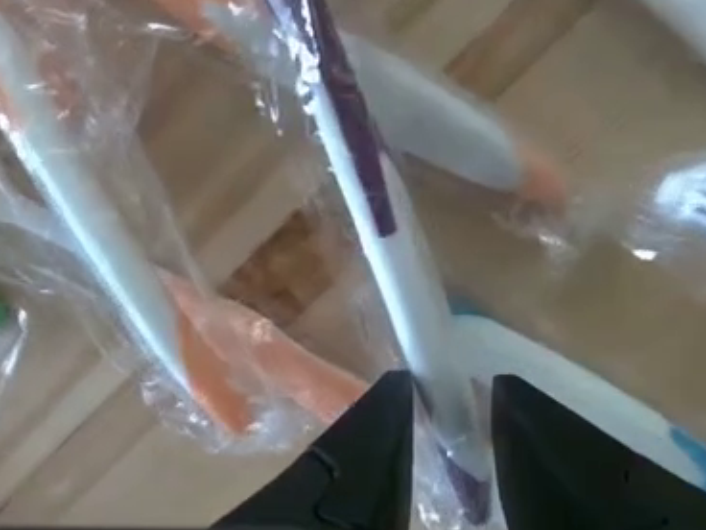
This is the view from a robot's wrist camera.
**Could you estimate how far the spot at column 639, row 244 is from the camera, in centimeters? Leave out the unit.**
12.0

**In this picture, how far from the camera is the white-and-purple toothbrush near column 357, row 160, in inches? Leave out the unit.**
4.5

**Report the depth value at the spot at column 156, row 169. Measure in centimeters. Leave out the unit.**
12.3

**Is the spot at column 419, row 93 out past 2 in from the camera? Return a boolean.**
true

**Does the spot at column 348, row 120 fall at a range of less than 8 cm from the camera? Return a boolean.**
false

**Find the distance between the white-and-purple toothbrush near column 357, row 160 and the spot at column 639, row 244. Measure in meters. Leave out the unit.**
0.058

